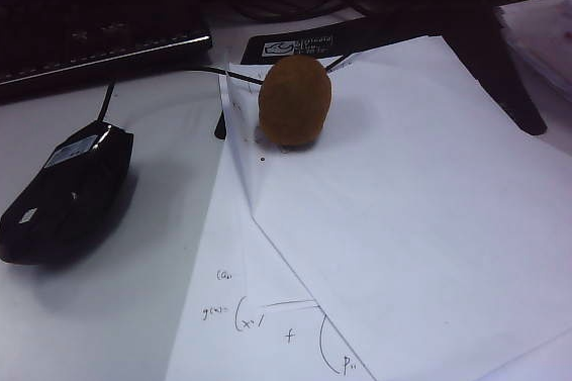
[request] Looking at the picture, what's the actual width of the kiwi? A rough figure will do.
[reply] 0.05 m
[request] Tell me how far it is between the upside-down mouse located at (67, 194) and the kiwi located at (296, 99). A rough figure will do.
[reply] 0.16 m
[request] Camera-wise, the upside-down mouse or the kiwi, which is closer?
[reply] the upside-down mouse
